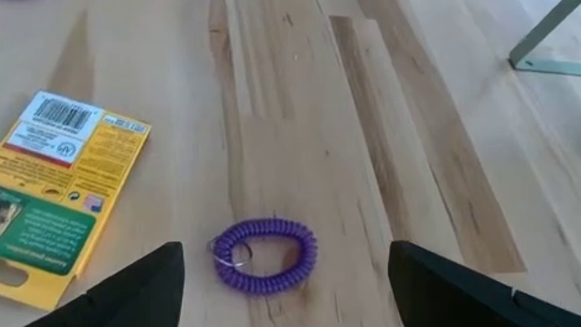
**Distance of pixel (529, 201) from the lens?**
About 11.6 inches

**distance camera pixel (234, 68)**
About 11.5 inches

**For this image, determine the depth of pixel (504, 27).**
About 16.1 inches

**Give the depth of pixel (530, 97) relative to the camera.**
About 14.1 inches

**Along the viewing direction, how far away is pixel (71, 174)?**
About 8.1 inches

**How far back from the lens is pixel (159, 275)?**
About 3.1 inches

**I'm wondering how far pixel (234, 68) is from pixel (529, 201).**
About 9.1 inches

